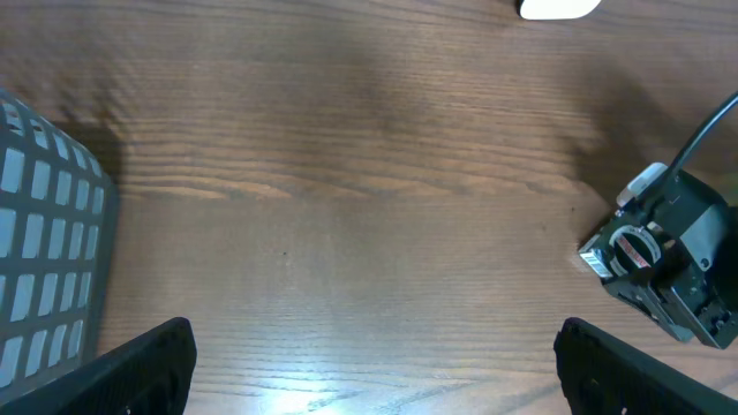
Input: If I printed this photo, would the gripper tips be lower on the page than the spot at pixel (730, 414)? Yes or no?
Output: No.
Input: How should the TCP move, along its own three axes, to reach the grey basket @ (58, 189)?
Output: In the end effector's own frame, reaching the grey basket @ (58, 189) takes a move of 0.210 m left, 0.025 m down and 0.157 m forward.
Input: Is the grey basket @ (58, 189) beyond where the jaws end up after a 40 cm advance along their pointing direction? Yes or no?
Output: no
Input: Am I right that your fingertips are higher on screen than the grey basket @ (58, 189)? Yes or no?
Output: No.
